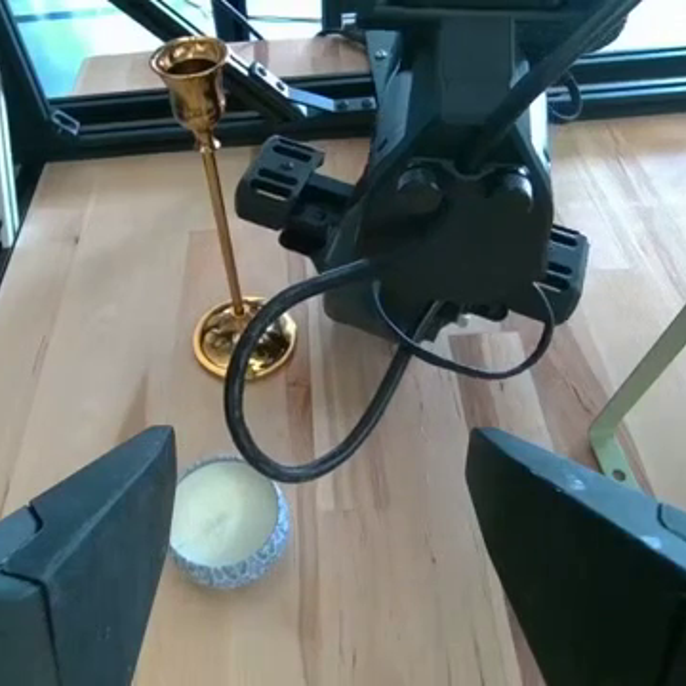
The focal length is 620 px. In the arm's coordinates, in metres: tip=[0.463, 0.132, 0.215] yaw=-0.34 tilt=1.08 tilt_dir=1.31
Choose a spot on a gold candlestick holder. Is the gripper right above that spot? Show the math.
Gold candlestick holder: pixel (189, 60)
Where the gripper would land: below the picture
Gap right in the picture ≈ -0.050 m
Gap up in the picture ≈ 0.200 m
Picture right, in the arm's axes = (cos(yaw), sin(yaw)) = (cos(-0.34), sin(-0.34)) = (0.943, -0.333)
Picture up, in the arm's axes = (-sin(yaw), cos(yaw)) = (0.333, 0.943)
Move = gap right * picture right + gap up * picture up = -0.050 * (0.943, -0.333) + 0.200 * (0.333, 0.943) = (0.019, 0.205) m
New position = tip + move = (0.463, 0.132) + (0.019, 0.205) = (0.482, 0.337) m
Distance to move = sqrt(0.019^2 + 0.205^2) = 0.206 m
Lined up (within 0.02 m)? 0.206 >= 0.02, so no
